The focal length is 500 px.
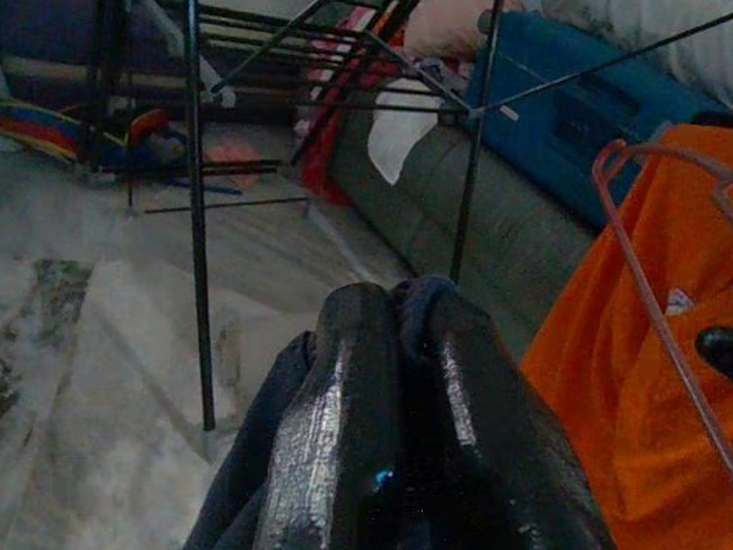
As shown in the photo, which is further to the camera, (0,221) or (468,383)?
(0,221)

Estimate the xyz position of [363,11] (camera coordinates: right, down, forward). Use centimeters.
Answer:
(-0.7, -63.2, 120.0)

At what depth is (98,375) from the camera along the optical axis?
83.0 centimetres

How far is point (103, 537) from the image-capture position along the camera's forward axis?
2.177ft

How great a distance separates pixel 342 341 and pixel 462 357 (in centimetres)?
1.7

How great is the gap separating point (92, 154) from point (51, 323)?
40.2 centimetres

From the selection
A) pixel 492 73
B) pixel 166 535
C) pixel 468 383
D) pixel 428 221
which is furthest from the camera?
pixel 428 221

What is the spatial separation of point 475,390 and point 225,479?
55mm

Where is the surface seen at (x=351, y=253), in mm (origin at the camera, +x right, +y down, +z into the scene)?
(-39, -55, 1289)

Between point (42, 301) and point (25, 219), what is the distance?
0.233m

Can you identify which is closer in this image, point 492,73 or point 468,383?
point 468,383

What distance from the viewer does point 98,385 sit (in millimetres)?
818

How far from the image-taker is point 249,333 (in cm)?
99.7

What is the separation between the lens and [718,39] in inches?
31.43

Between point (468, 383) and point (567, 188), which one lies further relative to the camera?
point (567, 188)

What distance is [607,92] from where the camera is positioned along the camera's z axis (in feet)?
2.784

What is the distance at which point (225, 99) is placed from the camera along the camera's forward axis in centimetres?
64.7

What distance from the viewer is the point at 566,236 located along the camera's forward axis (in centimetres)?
90.6

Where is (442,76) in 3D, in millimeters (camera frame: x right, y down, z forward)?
(174, -453, 1140)

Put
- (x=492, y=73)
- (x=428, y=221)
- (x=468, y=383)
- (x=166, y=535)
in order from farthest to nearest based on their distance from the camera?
(x=428, y=221)
(x=492, y=73)
(x=166, y=535)
(x=468, y=383)

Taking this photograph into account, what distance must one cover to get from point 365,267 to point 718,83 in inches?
31.34

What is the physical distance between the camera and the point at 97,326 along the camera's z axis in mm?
895

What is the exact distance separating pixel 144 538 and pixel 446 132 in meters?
0.917
